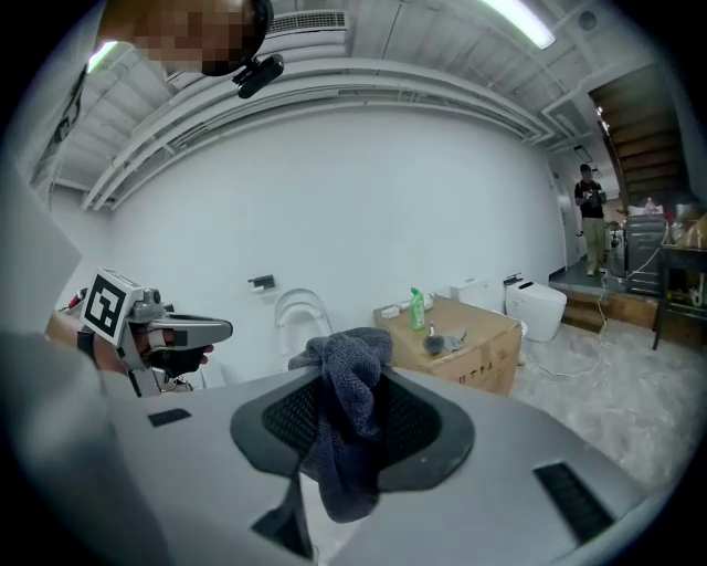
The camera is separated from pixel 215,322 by 17.8 cm.
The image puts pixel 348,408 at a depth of 8.2 cm.
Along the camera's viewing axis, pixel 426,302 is 113.9 cm out.
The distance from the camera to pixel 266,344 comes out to 125.1 cm.
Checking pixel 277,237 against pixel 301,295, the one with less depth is pixel 301,295.
